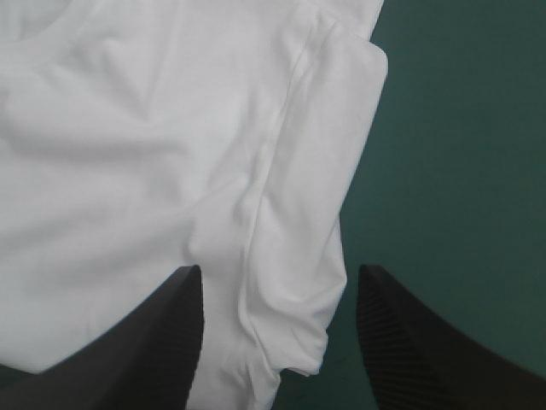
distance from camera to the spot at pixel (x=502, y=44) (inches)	11
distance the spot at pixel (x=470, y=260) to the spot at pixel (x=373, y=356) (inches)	7
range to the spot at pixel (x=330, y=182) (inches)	11
